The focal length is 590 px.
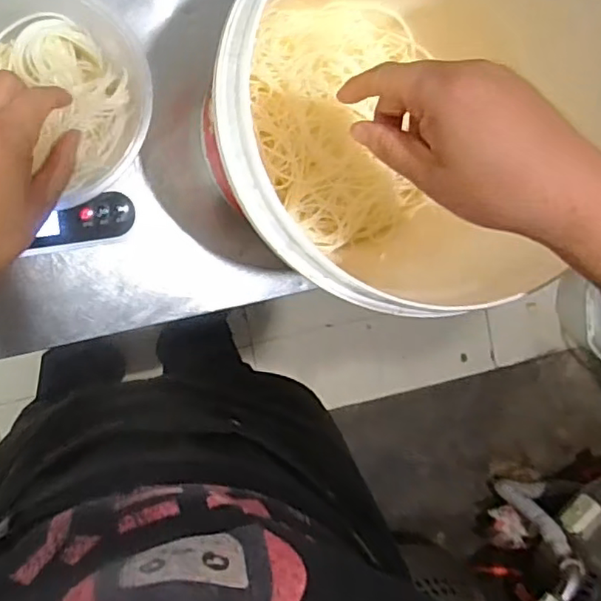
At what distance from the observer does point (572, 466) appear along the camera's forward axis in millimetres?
1737

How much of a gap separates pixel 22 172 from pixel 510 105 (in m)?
0.26

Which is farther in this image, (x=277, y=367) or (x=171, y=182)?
(x=277, y=367)

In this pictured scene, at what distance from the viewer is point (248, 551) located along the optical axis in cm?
29.0

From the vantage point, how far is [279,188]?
0.52 meters

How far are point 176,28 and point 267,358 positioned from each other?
102.1cm

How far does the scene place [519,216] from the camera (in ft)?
1.02

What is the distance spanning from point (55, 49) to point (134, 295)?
241mm

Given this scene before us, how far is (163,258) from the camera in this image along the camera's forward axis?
55.4 cm

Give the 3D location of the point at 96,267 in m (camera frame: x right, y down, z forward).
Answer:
(-0.195, -0.031, 0.538)

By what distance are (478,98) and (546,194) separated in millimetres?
55

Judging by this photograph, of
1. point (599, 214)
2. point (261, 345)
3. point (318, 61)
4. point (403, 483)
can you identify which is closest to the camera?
point (599, 214)

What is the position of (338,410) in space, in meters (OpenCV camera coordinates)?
(0.072, 0.244, 1.519)

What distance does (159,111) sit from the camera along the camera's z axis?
52.2cm

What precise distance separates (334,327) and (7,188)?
3.954ft

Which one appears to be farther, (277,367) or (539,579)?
(539,579)

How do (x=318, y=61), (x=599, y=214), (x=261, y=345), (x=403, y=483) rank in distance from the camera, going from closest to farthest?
(x=599, y=214)
(x=318, y=61)
(x=261, y=345)
(x=403, y=483)

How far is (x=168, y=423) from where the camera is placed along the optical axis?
0.50 metres

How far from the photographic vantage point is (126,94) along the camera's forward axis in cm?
42.1

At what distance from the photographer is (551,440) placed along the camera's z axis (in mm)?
1720

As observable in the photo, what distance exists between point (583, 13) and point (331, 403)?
3.896 feet

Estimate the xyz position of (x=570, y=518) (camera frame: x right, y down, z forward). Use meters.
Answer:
(0.566, 0.450, 1.565)

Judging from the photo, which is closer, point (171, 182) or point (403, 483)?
point (171, 182)
